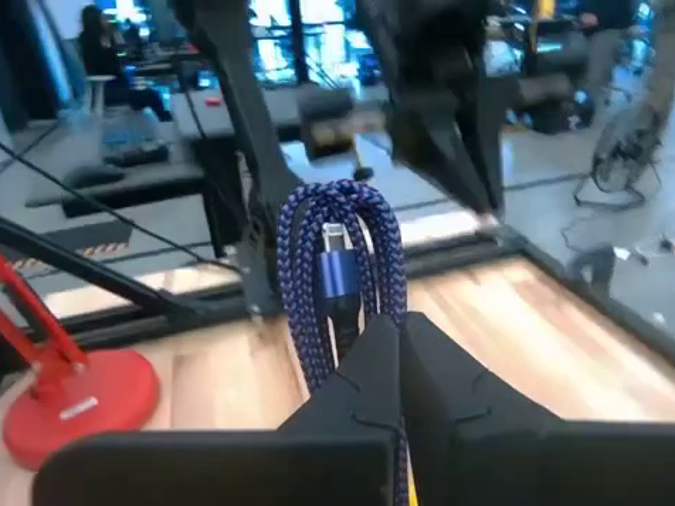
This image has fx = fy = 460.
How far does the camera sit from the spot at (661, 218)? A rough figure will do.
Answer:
265 centimetres
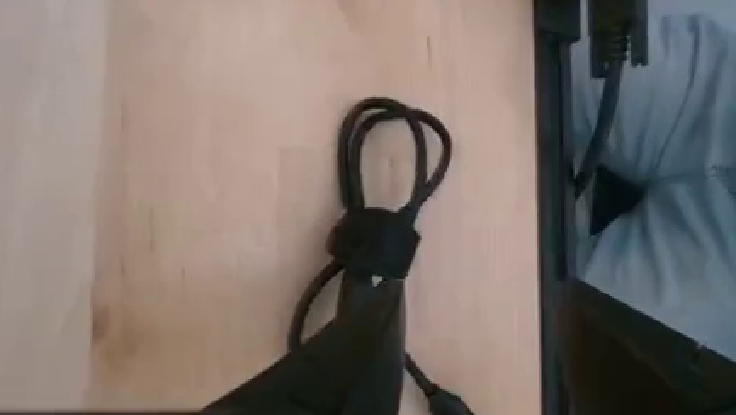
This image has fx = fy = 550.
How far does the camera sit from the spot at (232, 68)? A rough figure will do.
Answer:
17 centimetres
